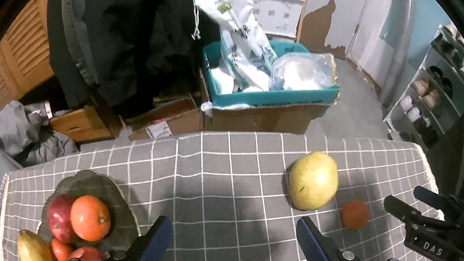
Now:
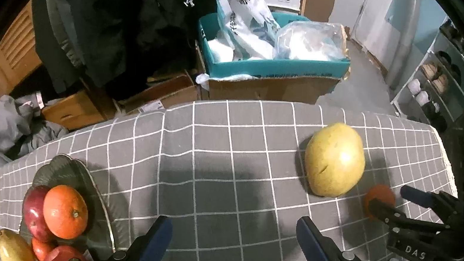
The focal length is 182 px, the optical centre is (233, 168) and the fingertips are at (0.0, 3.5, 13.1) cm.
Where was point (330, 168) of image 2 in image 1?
[307, 187]
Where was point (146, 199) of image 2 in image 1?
[164, 210]
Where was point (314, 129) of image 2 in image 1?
[299, 156]
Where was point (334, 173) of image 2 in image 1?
[311, 191]
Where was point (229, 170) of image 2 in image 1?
[229, 189]
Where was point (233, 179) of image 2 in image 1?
[233, 196]
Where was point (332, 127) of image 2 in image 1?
[312, 155]
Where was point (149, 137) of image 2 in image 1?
[165, 160]
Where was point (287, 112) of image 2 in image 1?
[277, 142]
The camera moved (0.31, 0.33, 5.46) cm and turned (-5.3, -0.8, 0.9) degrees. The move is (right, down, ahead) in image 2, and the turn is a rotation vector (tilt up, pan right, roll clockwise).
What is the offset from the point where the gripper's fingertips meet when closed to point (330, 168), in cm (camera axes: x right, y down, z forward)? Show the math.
Match in image 1: (307, 187)
Lens distortion: too large to triangulate
Estimated depth ≈ 14.9 cm
Right of the camera ≈ 8.9 cm
Down from the camera ≈ 0.0 cm
From the fingertips = (right, down, depth) − fingertips = (8.9, 0.0, 14.9) − (0.0, 3.5, 13.1) = (8.9, -3.5, 1.8) cm
If I closed now, would that point be between the fingertips? no
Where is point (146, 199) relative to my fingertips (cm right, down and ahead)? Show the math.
Match in image 1: (164, 210)
Lens distortion: small
Corrected for the turn = (164, 210) rotated by (5.3, 0.8, -0.9) degrees = (169, 193)
Disparity in x = 169 − 146 = 23 px
Pixels from centre = 169 − 233 = -64 px
Depth = (focal length × move right − pixels from centre × move ahead) ÷ disparity = (182 × 0.31 − (-64) × 5.46) ÷ 23 = (56.42 − (-349.44)) ÷ 23 = 405.86 ÷ 23 = 17.6 cm
Right of the camera ≈ -9.2 cm
Down from the camera ≈ 3.3 cm
From the fingertips = (right, down, depth) − fingertips = (-9.2, 3.3, 17.6) − (0.0, 3.5, 13.1) = (-9.2, -0.2, 4.5) cm
If I closed now, would that point be between the fingertips? no
